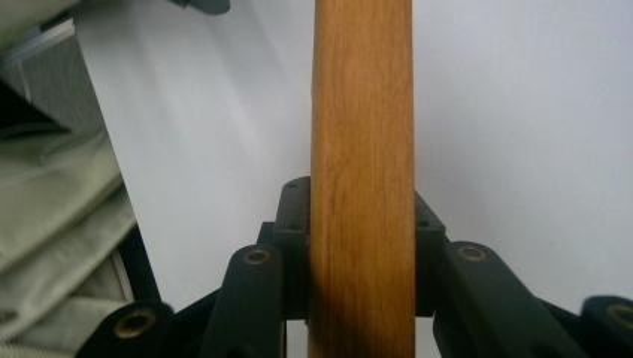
Q: Which of these is closer to the viewer: the wood rail near (362, 179) or the spot at (444, 115)? Reply in plain English.
A: The wood rail near (362, 179).
Q: Who is nearer to the camera, the spot at (321, 139) or the spot at (187, 293)? Reply in plain English.
A: Closer: the spot at (321, 139)
Q: Guess how far the spot at (327, 208) is from the lens. Reply in plain English.
A: Looks like 71 mm.
Q: Could you tell me how far apart the spot at (321, 139) and the wood rail near (362, 179) really are? Reply in plain English.
A: Somewhere around 13 mm.
Q: If I'm looking through this camera, how far away is the spot at (554, 139)? Reply in plain English.
A: Estimated at 211 mm.
Q: How much distance lies between the spot at (327, 208) and the spot at (554, 139), point to point? Reply in plain English.
A: My estimate is 211 mm.
